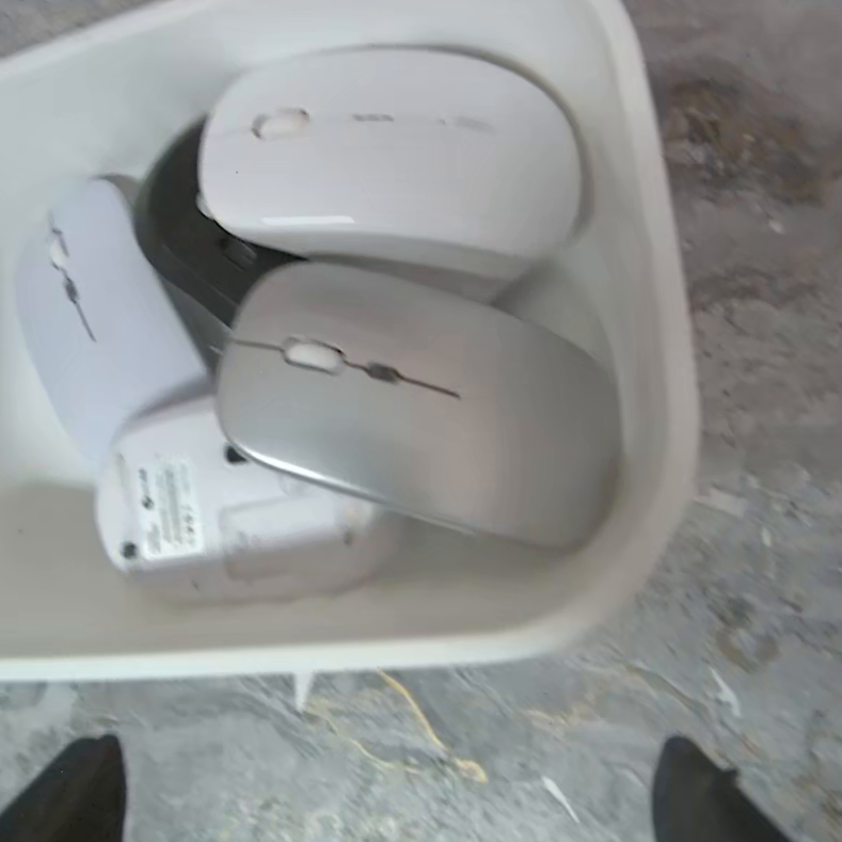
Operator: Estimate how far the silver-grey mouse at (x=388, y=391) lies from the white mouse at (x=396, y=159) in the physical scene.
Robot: 5.9 cm
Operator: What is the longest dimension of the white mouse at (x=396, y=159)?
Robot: 11.1 cm
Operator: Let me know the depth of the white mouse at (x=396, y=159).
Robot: 19.4 cm
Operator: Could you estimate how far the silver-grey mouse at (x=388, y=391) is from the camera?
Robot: 18.4 cm
